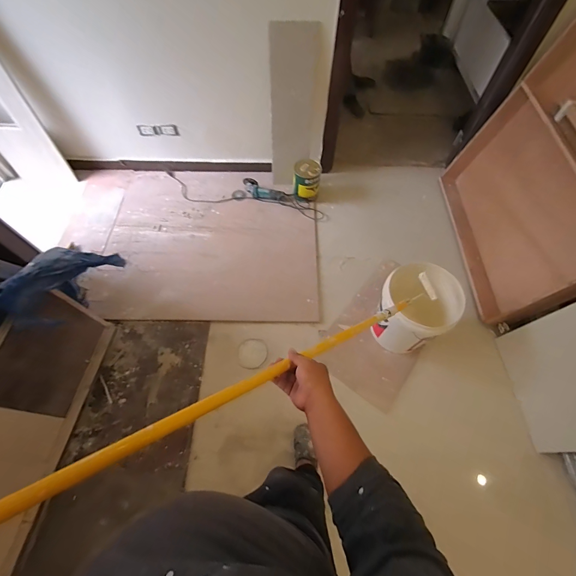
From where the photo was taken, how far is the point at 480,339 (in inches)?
59.10

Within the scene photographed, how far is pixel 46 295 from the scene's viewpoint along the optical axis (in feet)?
3.530

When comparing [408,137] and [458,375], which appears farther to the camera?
[408,137]

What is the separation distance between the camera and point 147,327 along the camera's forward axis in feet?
4.879

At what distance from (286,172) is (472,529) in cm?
204.1

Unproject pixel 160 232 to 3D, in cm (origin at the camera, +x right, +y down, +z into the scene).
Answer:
(-72.8, -31.6, 173.9)

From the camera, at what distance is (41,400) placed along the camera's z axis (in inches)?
43.54

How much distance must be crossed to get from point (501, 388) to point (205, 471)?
4.454 feet

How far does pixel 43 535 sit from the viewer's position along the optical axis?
108.5cm

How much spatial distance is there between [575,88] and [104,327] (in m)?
2.448

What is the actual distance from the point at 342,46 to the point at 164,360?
168.6cm

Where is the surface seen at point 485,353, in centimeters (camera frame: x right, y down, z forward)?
(95.9, 31.7, 148.0)

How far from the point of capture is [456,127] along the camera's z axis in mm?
2165

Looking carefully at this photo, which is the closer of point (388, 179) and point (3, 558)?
point (3, 558)

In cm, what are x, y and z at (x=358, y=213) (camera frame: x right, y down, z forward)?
(42.9, -45.2, 184.9)

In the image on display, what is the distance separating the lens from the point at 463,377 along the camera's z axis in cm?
155.6

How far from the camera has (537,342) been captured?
1.367 meters

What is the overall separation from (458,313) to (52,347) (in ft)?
4.980

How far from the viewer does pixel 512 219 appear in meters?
1.585

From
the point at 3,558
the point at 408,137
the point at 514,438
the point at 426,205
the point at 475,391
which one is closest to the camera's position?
the point at 3,558

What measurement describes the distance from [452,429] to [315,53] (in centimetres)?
194.4

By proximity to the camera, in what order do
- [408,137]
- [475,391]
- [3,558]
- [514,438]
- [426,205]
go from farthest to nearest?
[408,137], [426,205], [475,391], [514,438], [3,558]

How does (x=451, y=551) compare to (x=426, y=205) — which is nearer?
(x=451, y=551)
